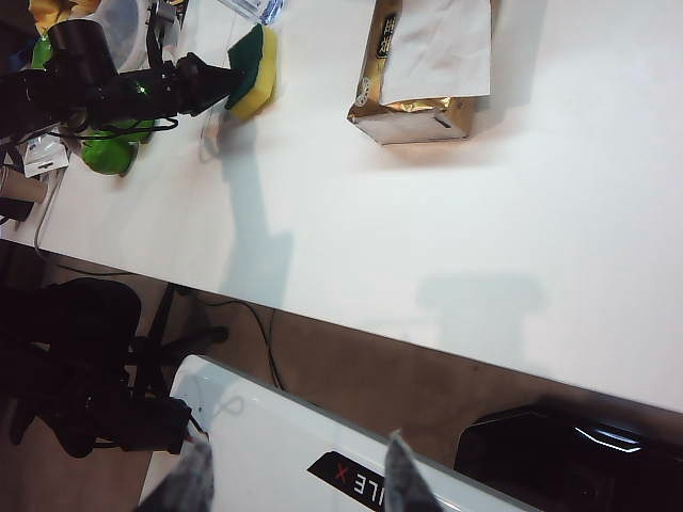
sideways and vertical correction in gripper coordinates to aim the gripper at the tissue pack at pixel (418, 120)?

It's 6.0 centimetres right and 3.2 centimetres down in the gripper's frame.

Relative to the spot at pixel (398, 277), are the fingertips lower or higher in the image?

In the image, the fingertips appear lower than the spot at pixel (398, 277).

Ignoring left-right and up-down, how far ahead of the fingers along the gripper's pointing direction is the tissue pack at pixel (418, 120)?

Around 33.4 centimetres forward.

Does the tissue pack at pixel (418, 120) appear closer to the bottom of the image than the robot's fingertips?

No.

